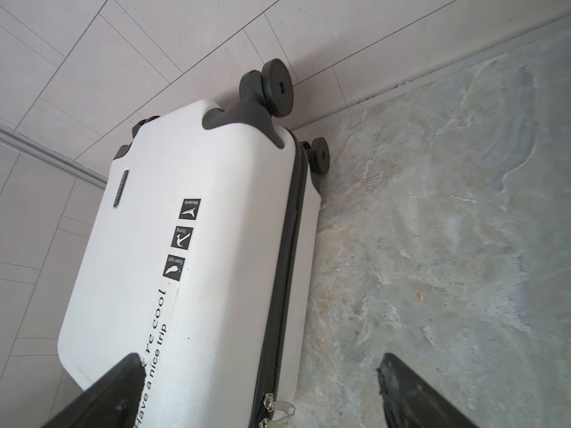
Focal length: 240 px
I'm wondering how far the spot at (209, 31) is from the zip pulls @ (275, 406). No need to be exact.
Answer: Roughly 0.49 m.
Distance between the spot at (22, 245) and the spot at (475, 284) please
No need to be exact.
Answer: Roughly 0.93 m.
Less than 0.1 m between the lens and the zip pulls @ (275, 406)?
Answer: No.
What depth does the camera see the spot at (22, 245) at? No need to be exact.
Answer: Roughly 0.54 m.
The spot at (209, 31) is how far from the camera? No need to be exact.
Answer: Roughly 0.38 m.
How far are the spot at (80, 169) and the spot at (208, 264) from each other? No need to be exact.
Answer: Roughly 0.75 m.
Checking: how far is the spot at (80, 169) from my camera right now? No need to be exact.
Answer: Roughly 0.68 m.
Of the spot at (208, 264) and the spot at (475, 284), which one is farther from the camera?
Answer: The spot at (475, 284).
